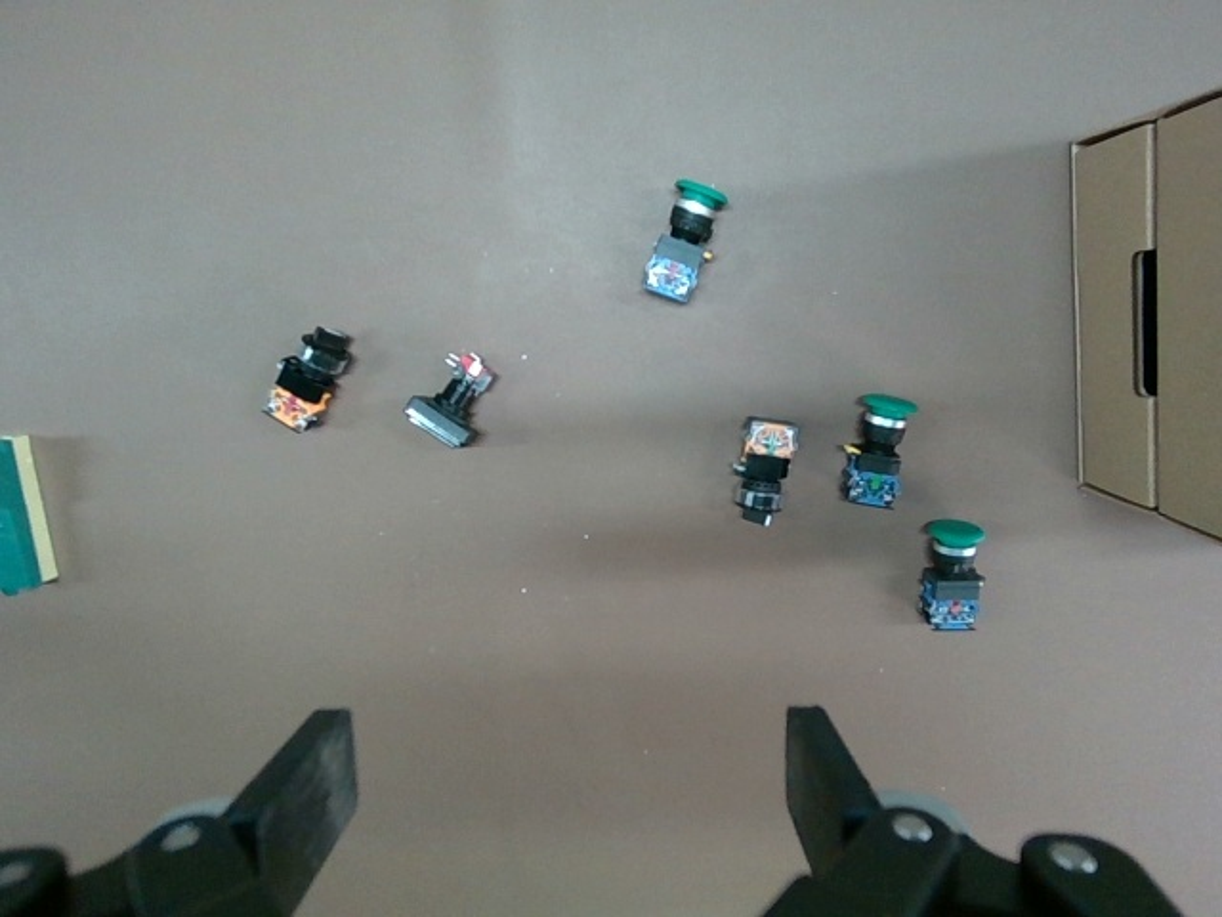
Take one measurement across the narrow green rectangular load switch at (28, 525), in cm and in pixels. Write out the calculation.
Real span ≈ 11.9 cm
Opposite edges: (28, 440), (28, 589)
Span in pixels = 589 - 440 = 149 px
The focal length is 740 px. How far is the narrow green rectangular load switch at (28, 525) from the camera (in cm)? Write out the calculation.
Depth = focal length × real span / span in pixels = 740 × 11.9 / 149 = 59.1 cm
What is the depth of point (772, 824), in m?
0.624
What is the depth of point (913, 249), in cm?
52.6
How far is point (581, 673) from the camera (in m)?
0.604
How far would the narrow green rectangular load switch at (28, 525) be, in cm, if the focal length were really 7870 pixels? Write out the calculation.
Depth = focal length × real span / span in pixels = 7870 × 11.9 / 149 = 628.5 cm
